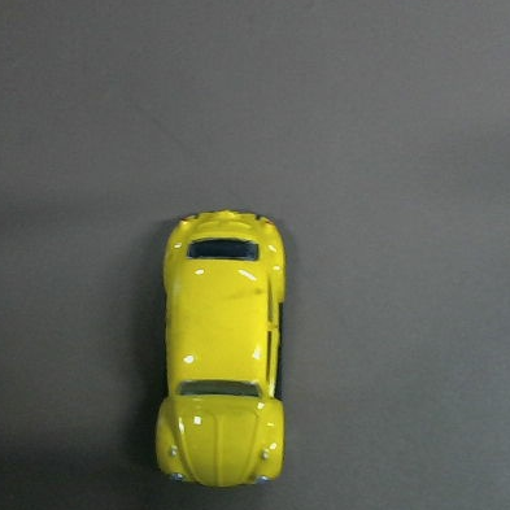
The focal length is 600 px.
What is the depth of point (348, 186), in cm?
24.5
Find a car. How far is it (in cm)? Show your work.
Position in the image: (221, 412)
Endpoints: (219, 486), (221, 210)
Size in the image = sqrt((221 - 219)**2 + (486 - 210)**2) = 276 px
True size ~ 10.0 cm
Depth = focal length * true size / size in the image = 600 * 10.0 / 276 = 21.7 cm
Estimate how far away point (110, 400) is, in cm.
23.9
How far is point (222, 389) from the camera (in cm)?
21.0
